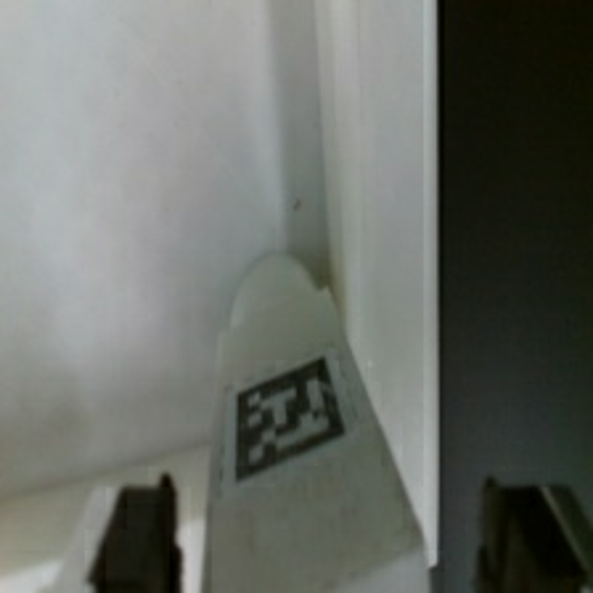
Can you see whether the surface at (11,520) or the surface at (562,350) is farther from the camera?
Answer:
The surface at (562,350).
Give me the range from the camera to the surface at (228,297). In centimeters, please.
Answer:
I'd say 13.9cm.
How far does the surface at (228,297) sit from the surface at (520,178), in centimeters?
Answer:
That's roughly 10.3cm.
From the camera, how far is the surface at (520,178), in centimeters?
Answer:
Close to 14.6cm.
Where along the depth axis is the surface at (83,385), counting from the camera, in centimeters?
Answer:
Looks like 13.8cm.
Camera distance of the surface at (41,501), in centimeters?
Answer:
Approximately 14.0cm.
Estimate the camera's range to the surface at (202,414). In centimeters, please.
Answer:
Close to 14.5cm.
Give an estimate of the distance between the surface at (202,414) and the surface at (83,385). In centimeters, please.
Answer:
That's roughly 3.9cm.
